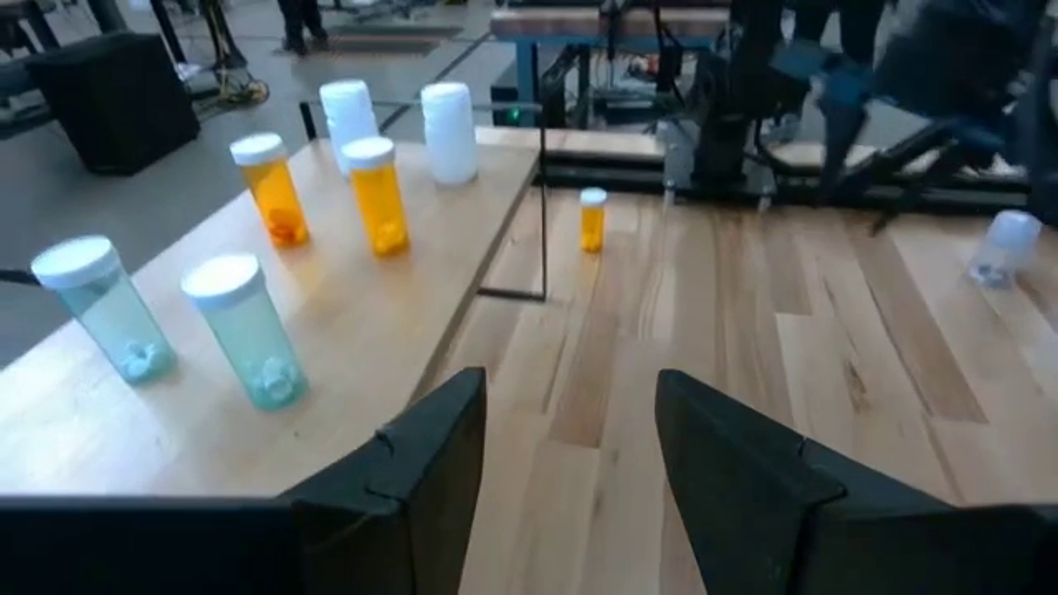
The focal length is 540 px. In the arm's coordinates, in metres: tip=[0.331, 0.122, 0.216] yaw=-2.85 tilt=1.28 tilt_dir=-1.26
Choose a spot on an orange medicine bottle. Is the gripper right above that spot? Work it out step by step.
Orange medicine bottle: at (369, 154)
Spot straight below the gripper: below the image
Gap right in the image ≈ -0.095 m
Gap up in the image ≈ 0.186 m
Image right, in the arm's axes = (cos(yaw), sin(yaw)) = (cos(-2.85), sin(-2.85)) = (-0.958, -0.287)
Image up, in the arm's axes = (-sin(yaw), cos(yaw)) = (0.287, -0.958)
Move = gap right * image right + gap up * image up = -0.095 * (-0.958, -0.287) + 0.186 * (0.287, -0.958) = (0.144, -0.151) m
Target = tip + move = (0.331, 0.122) + (0.144, -0.151) = (0.475, -0.029) m
Distance to move = sqrt(0.144^2 + (-0.151)^2) = 0.209 m
Lined up (within 0.02 m)? 0.209 >= 0.02, so no
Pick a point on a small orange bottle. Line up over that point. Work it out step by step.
Small orange bottle: at (258, 151)
Spot straight below the gripper: below the image
Gap right in the image ≈ -0.158 m
Gap up in the image ≈ 0.198 m
Image right, in the arm's axes = (cos(yaw), sin(yaw)) = (cos(-2.85), sin(-2.85)) = (-0.958, -0.287)
Image up, in the arm's axes = (-sin(yaw), cos(yaw)) = (0.287, -0.958)
Move = gap right * image right + gap up * image up = -0.158 * (-0.958, -0.287) + 0.198 * (0.287, -0.958) = (0.208, -0.144) m
Target = tip + move = (0.331, 0.122) + (0.208, -0.144) = (0.539, -0.022) m
Distance to move = sqrt(0.208^2 + (-0.144)^2) = 0.253 m
Lined up before the move (within 0.02 m)? 0.253 >= 0.02, so no
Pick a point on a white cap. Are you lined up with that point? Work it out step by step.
White cap: at (78, 261)
Spot straight below the gripper: below the image
Gap right in the image ≈ -0.186 m
Gap up in the image ≈ 0.094 m
Image right, in the arm's axes = (cos(yaw), sin(yaw)) = (cos(-2.85), sin(-2.85)) = (-0.958, -0.287)
Image up, in the arm's axes = (-sin(yaw), cos(yaw)) = (0.287, -0.958)
Move = gap right * image right + gap up * image up = -0.186 * (-0.958, -0.287) + 0.094 * (0.287, -0.958) = (0.205, -0.037) m
Target = tip + move = (0.331, 0.122) + (0.205, -0.037) = (0.536, 0.085) m
Distance to move = sqrt(0.205^2 + (-0.037)^2) = 0.208 m
Lined up (within 0.02 m)? 0.208 >= 0.02, so no
